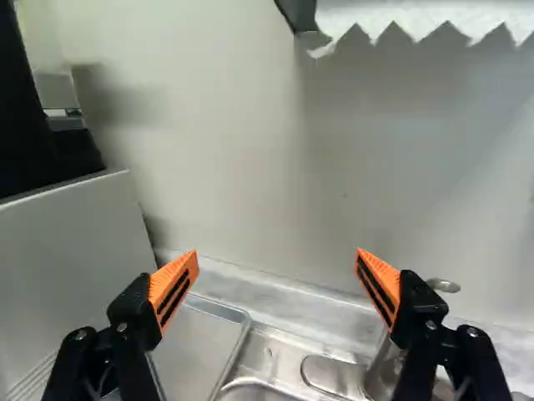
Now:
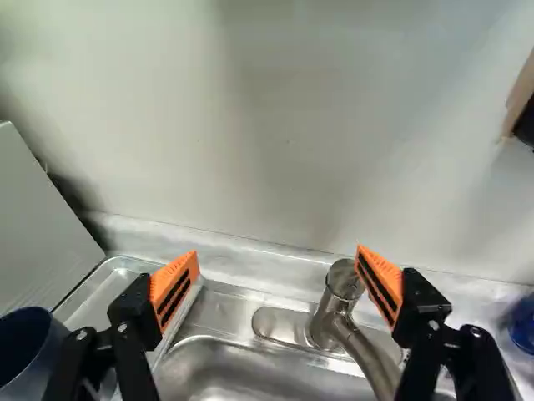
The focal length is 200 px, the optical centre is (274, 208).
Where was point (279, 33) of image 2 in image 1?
[347, 121]
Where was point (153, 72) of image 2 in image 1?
[244, 142]
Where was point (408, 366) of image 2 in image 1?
on the gripper
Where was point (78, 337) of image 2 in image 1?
on the gripper
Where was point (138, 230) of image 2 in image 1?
hidden
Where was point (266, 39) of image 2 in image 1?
[336, 124]
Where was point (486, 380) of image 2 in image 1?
on the gripper
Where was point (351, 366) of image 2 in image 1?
out of view
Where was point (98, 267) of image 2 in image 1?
hidden
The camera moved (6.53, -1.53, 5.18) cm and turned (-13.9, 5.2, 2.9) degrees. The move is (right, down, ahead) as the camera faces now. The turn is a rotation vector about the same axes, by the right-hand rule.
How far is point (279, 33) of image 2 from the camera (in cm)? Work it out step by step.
Same point in image 1: (347, 121)
Lens distortion: small
Without the rotation = (347, 121) rotated by (13.9, -5.2, -2.9) degrees = (330, 55)
Disparity in x = 330 − 279 = 51 px
Pixels from centre = 330 − 274 = 56 px
Depth = (focal length × move right − pixels from centre × move ahead) ÷ disparity = (200 × 6.53 − 56 × 5.18) ÷ 51 = (1306 − 290.08) ÷ 51 = 1015.92 ÷ 51 = 19.9 cm
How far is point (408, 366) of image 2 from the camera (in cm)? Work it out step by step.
Same point in image 1: it moves with the camera, so can't triangulate
Depth ≈ 8.5 cm
